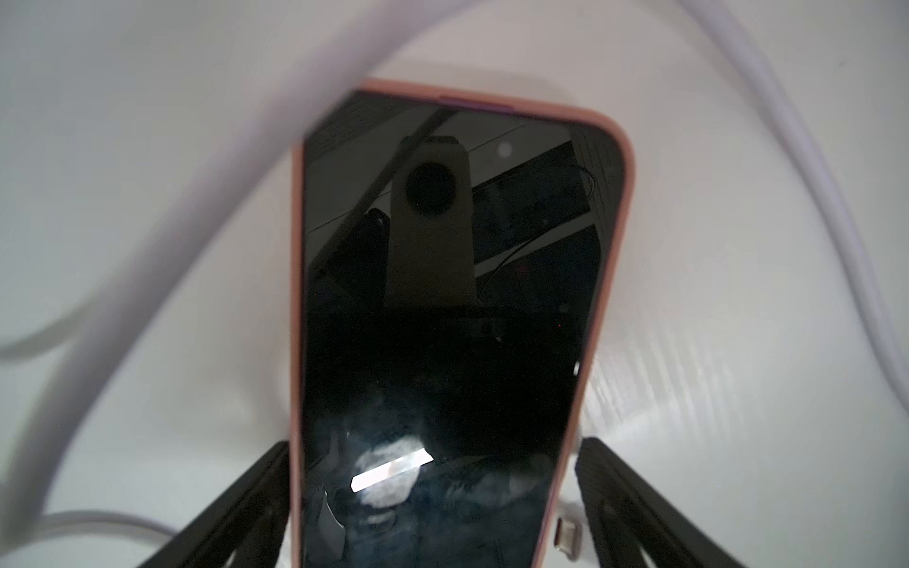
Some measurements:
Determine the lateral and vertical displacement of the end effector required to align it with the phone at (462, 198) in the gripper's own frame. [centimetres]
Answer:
right by 0.4, up by 7.0
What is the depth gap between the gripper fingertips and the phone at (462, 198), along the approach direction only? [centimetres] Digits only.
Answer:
1.4
